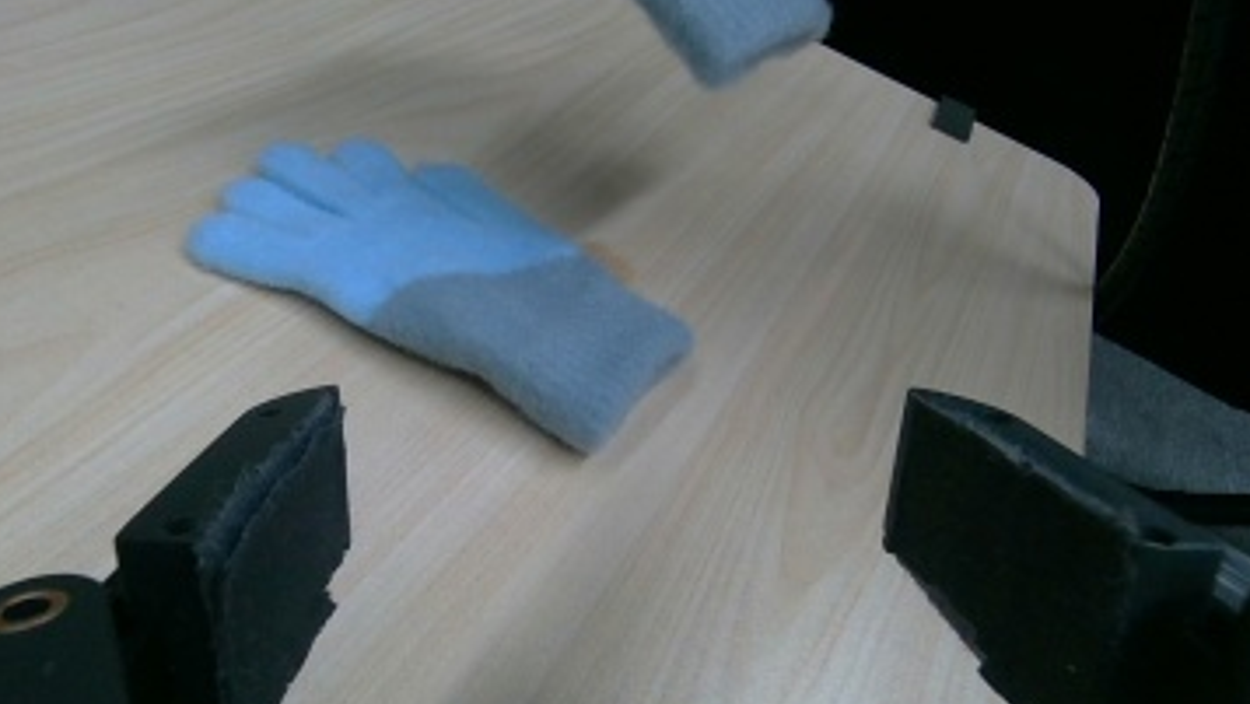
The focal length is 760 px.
Let's figure out how wide the grey cuff is. Answer: roughly 5.9 cm
Estimate the distance from the camera to the grey cuff. Answer: roughly 19.5 cm
